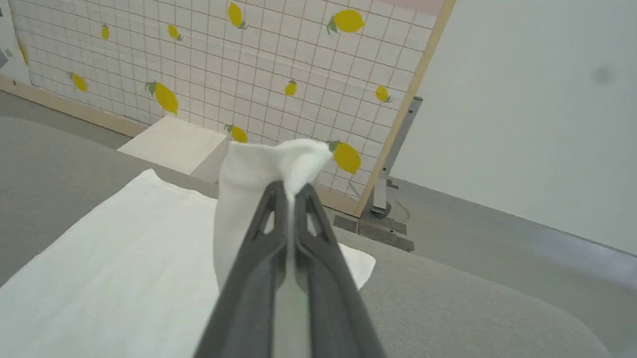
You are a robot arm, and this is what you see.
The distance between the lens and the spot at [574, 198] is 1.108 metres.
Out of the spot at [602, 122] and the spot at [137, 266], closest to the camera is the spot at [137, 266].
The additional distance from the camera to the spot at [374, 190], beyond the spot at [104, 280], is 0.784 metres.
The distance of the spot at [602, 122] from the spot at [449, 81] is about 0.413 metres.
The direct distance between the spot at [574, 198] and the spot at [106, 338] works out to 1.274 metres.
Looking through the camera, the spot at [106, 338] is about 0.297 metres away.
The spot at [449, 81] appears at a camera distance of 0.987 metres.
